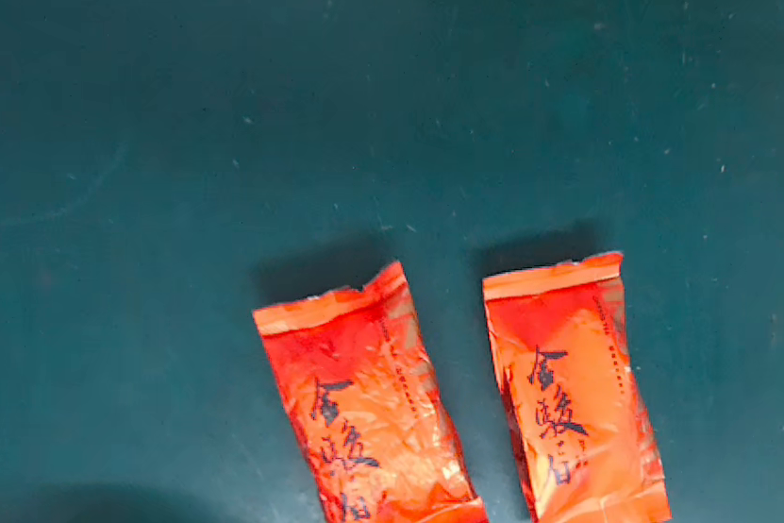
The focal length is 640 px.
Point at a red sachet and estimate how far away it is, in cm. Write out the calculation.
Pixel: (345, 347)
Endpoints: (303, 451), (441, 404)
Size in pixels = √((441 − 303)² + (451 − 404)²) = 146 px
Real size ≈ 4.9 cm
Distance from the camera = focal length × real size / size in pixels = 640 × 4.9 / 146 = 21.5 cm
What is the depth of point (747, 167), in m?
0.27
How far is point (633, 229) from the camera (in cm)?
25.8
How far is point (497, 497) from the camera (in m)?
0.25
